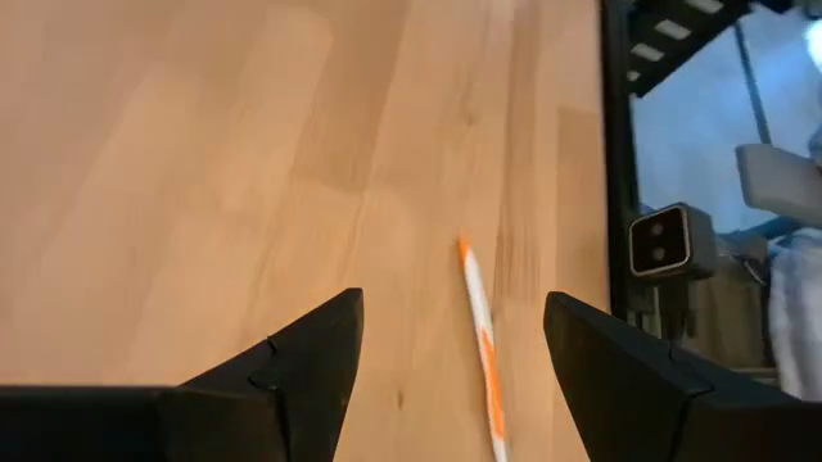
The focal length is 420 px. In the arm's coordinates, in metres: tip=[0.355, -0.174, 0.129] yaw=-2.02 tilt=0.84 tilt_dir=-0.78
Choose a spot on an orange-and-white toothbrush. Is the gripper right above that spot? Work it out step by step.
Orange-and-white toothbrush: pixel (486, 345)
Going straight down, the gripper lands at: (348, 369)
Offset right in the picture ~ 0.080 m
Offset up in the picture ~ 0.016 m
Picture right, in the arm's axes = (cos(yaw), sin(yaw)) = (cos(-2.02), sin(-2.02)) = (-0.434, -0.901)
Picture up, in the arm's axes = (-sin(yaw), cos(yaw)) = (0.901, -0.434)
Move = offset right * picture right + offset up * picture up = 0.080 * (-0.434, -0.901) + 0.016 * (0.901, -0.434) = (-0.020, -0.079) m
Target = tip + move = (0.355, -0.174) + (-0.020, -0.079) = (0.335, -0.253) m
Length of the move = sqrt((-0.020)**2 + (-0.079)**2) = 0.081 m
Lined up (within 0.02 m)? 0.081 >= 0.02, so no
